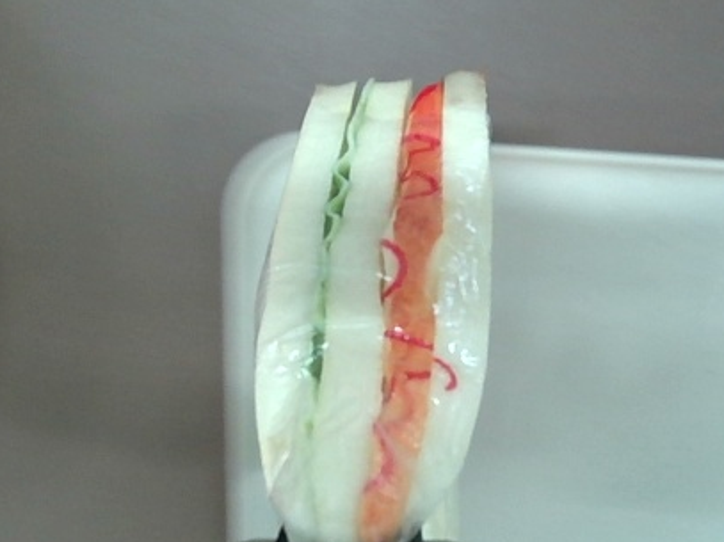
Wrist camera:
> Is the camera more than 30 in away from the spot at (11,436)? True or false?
False.
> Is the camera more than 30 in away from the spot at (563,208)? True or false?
False.
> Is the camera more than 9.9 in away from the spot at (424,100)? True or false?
False.
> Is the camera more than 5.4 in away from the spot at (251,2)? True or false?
True.
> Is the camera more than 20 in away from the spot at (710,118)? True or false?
False.
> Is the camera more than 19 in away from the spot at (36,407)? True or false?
False.
